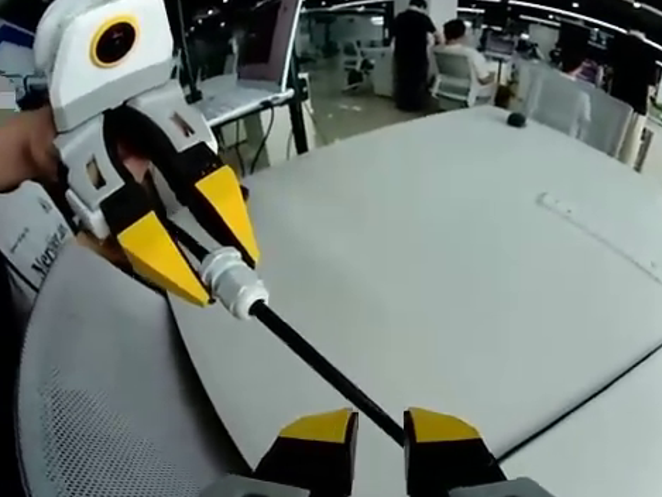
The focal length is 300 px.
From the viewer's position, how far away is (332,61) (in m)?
4.450

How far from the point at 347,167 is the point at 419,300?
34.4cm

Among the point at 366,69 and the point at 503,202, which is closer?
the point at 503,202

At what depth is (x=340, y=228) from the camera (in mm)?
424

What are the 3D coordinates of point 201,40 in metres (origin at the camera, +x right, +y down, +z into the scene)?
(-2.088, -3.157, 3.429)

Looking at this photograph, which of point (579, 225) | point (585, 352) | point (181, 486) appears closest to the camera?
point (181, 486)

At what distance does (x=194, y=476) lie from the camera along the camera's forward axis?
7.18 inches

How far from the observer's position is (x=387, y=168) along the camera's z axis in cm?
55.5

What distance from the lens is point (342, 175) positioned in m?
0.548

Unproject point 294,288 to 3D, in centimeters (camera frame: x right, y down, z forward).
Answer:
(-4.3, 4.6, 34.6)

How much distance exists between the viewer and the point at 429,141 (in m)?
0.650

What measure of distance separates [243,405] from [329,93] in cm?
452.9

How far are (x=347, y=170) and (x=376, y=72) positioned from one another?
3726mm

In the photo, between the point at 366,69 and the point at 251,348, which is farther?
the point at 366,69

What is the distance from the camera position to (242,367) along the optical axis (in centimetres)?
27.3

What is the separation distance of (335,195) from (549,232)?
35.5cm

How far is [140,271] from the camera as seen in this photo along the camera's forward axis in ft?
0.365
